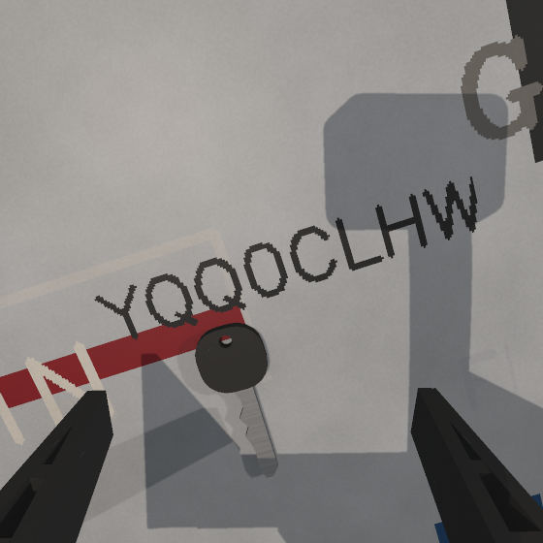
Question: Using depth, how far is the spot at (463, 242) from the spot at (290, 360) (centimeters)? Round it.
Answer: 6 centimetres

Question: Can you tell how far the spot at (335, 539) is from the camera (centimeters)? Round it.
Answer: 17 centimetres

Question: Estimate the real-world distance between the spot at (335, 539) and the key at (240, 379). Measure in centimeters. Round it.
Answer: 7 centimetres

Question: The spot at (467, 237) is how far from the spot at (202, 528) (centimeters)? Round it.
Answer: 13 centimetres

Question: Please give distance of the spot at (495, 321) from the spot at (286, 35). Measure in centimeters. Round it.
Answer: 10 centimetres

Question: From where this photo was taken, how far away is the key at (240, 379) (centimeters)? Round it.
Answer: 15 centimetres

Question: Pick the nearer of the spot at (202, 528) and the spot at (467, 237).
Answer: the spot at (467, 237)

